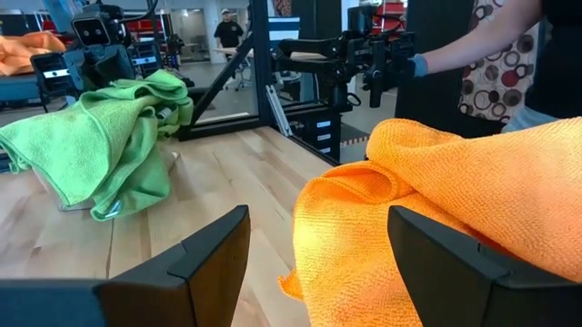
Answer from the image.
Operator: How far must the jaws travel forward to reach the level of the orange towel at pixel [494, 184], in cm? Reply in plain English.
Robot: Measured along the approach axis, the fingertips are short of the orange towel at pixel [494, 184] by 3.8 cm.
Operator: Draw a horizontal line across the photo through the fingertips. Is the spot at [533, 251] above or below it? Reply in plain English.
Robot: In the photo, the spot at [533, 251] is below the fingertips.
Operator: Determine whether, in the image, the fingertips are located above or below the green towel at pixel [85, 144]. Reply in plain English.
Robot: In the image, the fingertips are below the green towel at pixel [85, 144].
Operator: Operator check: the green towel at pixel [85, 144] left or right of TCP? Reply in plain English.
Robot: For alignment with the green towel at pixel [85, 144], the direction of travel is left.
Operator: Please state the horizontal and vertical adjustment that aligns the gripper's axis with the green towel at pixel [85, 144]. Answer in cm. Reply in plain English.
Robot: To center the green towel at pixel [85, 144] on the tool axis, the gripper moves 27.0 cm left and 4.4 cm down.
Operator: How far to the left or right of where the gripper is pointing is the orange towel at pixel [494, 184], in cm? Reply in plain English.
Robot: The left-right offset of the orange towel at pixel [494, 184] with respect to the end effector is 9.0 cm right.
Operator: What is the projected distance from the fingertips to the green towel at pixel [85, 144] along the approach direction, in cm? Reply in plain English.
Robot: To be level with the green towel at pixel [85, 144], the gripper must still advance 25.4 cm.
